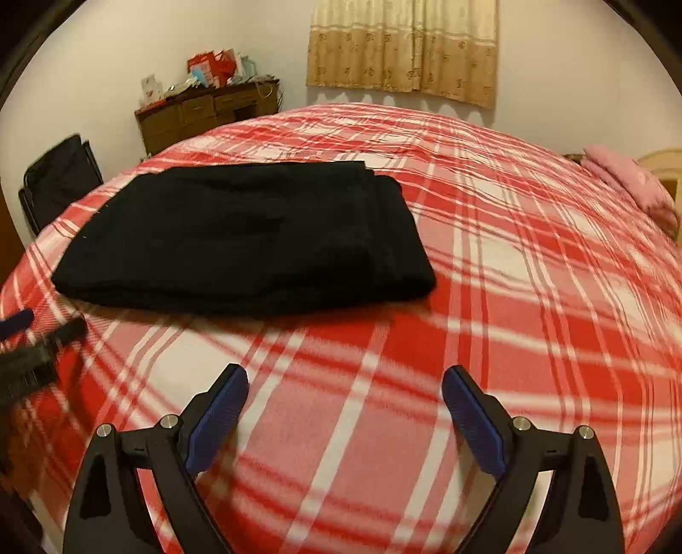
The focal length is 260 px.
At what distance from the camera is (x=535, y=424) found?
8.1 centimetres

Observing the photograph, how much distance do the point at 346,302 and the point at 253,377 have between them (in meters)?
0.06

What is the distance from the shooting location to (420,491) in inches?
2.77

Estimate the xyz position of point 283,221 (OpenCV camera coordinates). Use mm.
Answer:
(-35, -40, 147)

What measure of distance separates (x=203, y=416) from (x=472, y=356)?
0.371 feet

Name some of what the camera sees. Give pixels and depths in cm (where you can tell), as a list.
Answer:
- folded pants (243,238): 13.9 cm
- bed (511,277)

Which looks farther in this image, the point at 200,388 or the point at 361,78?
the point at 361,78

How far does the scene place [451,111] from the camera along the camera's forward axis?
1.47m

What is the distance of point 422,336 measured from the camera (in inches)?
4.65

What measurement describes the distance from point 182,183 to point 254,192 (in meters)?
0.07

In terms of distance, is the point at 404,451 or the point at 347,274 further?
the point at 347,274

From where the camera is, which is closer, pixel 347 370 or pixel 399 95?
pixel 347 370

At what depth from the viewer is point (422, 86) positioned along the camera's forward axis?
138.9cm

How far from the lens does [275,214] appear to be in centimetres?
15.1

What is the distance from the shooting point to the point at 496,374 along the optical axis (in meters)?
0.10

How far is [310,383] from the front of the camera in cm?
10.2

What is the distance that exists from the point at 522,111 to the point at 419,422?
215.2 cm

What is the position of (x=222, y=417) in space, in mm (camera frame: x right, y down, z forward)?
(-43, 44, 77)
